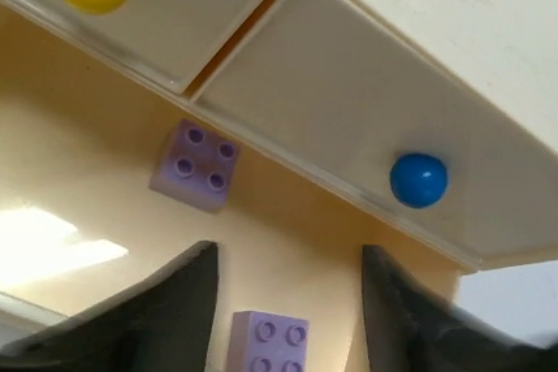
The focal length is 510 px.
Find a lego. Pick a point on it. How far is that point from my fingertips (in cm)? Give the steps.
Where the fingertips would meet: pixel (287, 255), depth ~ 14.9 cm
Lego: pixel (268, 342), depth ~ 23.1 cm
Ahead = object depth - fingertip depth = 23.1 - 14.9 = 8.2 cm
Right of the fingertips ~ -1.2 cm
Down from the fingertips ~ 4.9 cm
Straight-line distance = sqrt(ahead**2 + right**2 + down**2) = sqrt(8.2**2 + (-1.2)**2 + 4.9**2) = 9.6 cm
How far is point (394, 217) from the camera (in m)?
0.209
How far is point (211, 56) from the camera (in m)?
0.150
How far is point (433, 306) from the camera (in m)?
0.096
